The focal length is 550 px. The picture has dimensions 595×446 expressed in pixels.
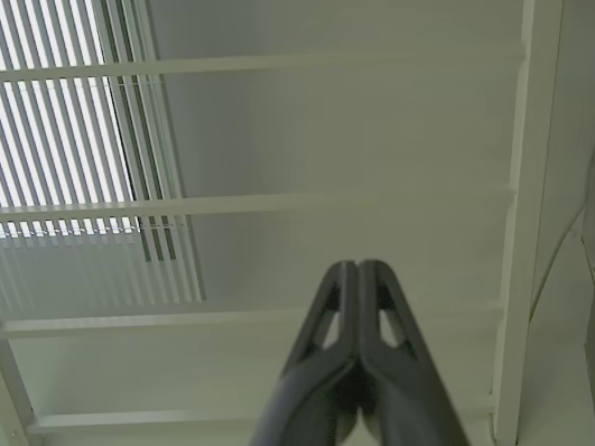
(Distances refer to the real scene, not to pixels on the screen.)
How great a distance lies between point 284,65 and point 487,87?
429 millimetres

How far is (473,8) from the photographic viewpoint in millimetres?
907

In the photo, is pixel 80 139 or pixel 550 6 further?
pixel 80 139

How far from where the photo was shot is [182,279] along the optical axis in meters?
1.116

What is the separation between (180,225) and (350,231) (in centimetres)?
32.2

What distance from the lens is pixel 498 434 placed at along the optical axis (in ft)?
3.028

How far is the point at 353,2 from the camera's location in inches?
36.41

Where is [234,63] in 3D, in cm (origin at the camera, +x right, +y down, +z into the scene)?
(-7.7, -20.5, 72.1)

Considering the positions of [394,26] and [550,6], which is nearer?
[550,6]

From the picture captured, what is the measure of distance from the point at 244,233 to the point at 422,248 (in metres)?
0.349

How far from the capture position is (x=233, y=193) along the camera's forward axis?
1.074 metres

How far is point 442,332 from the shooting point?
1.010 metres

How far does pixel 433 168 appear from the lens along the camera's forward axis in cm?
102.0

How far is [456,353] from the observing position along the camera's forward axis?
3.245ft

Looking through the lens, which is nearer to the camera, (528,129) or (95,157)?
(528,129)

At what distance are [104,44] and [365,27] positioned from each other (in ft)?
1.431

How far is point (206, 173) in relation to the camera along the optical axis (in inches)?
41.97

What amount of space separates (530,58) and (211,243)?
0.674m

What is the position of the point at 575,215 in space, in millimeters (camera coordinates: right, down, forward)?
(535, -14, 1013)

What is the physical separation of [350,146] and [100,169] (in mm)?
456

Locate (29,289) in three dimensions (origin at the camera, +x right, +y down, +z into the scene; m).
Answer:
(-0.539, 0.136, 1.159)
